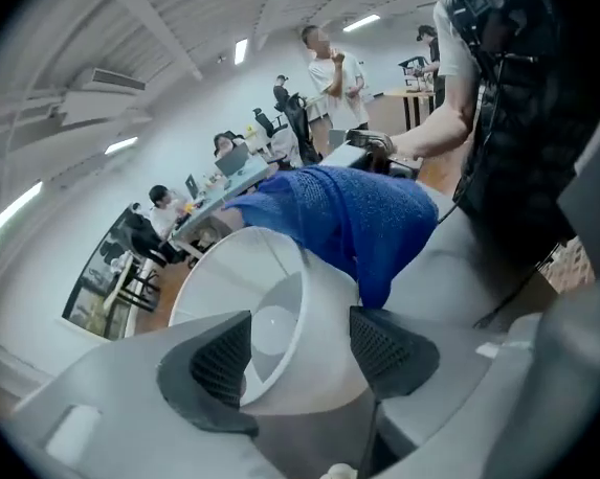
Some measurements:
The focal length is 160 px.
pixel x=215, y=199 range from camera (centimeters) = 128.6
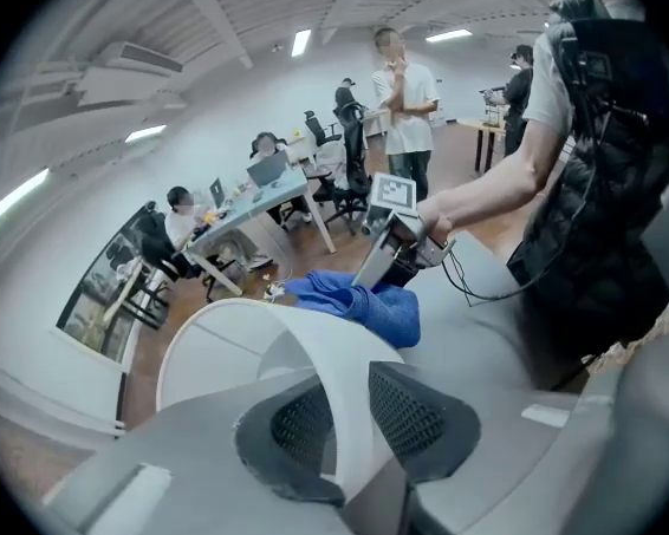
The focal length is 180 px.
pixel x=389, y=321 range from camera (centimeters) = 21.8
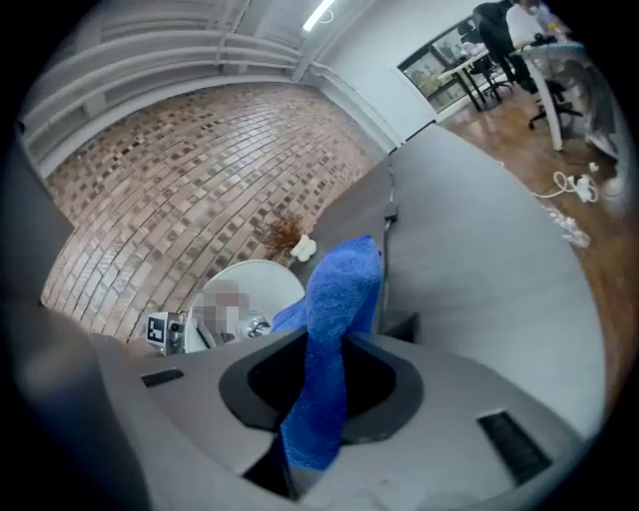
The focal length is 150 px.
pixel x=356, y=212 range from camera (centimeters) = 53.9
